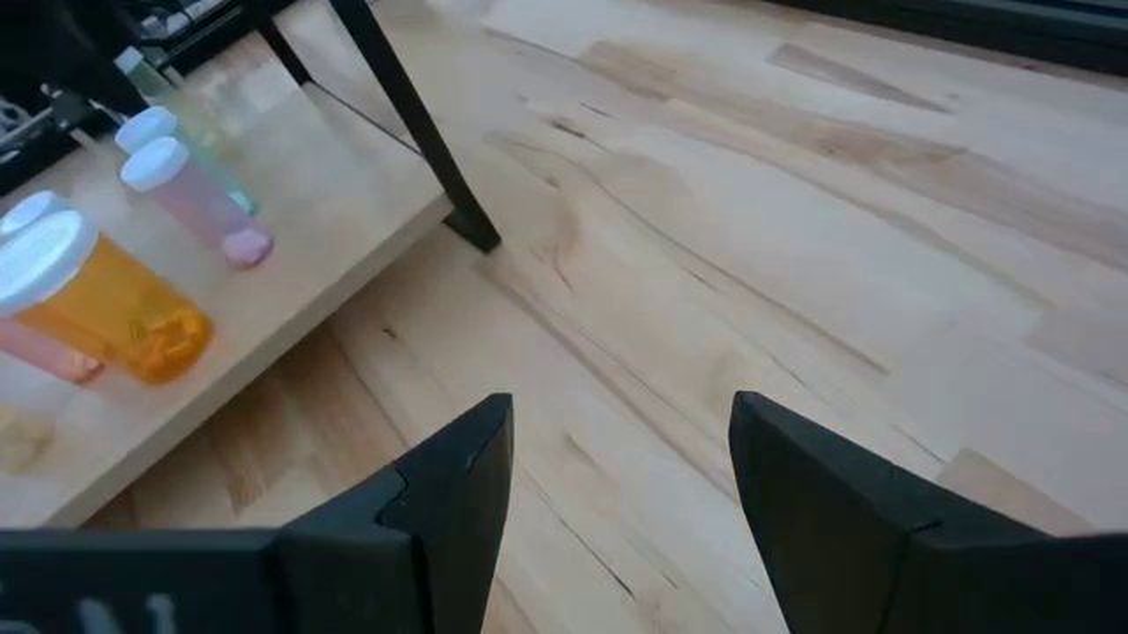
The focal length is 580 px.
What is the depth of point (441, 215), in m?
0.275
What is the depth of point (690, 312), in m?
0.240
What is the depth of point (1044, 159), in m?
0.230
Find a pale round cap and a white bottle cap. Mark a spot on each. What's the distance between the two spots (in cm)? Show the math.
Pale round cap: at (154, 122), depth ≈ 25.9 cm
White bottle cap: at (159, 161), depth ≈ 23.6 cm
Gap across the image ≈ 3.0 cm
Depth gap = 25.9 − 23.6 = 2.3 cm
Total distance = √(gap across the image² + depth gap²) = √(3.0² + 2.3²) = 3.8 cm
